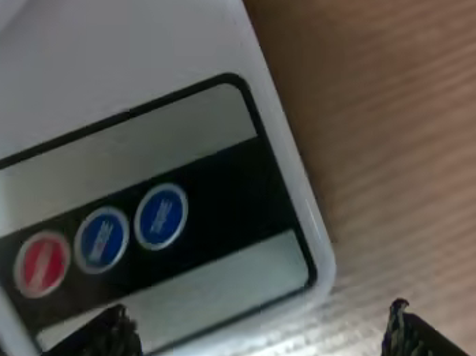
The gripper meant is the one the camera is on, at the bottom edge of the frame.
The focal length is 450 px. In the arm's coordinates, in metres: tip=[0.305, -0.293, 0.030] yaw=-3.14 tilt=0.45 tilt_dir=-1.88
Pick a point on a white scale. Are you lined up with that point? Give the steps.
White scale: pixel (64, 178)
Where the gripper would land: (253, 321)
Offset right in the image ~ -0.041 m
Offset up in the image ~ 0.034 m
Image right, in the arm's axes = (cos(yaw), sin(yaw)) = (cos(-3.14), sin(-3.14)) = (-1.000, -0.002)
Image up, in the arm's axes = (-sin(yaw), cos(yaw)) = (0.002, -1.000)
Move = offset right * image right + offset up * image up = -0.041 * (-1.000, -0.002) + 0.034 * (0.002, -1.000) = (0.041, -0.034) m
Target = tip + move = (0.305, -0.293) + (0.041, -0.034) = (0.346, -0.327) m
Distance to move = sqrt(0.041**2 + (-0.034)**2) = 0.053 m
Lined up (within 0.02 m)? 0.053 >= 0.02, so no
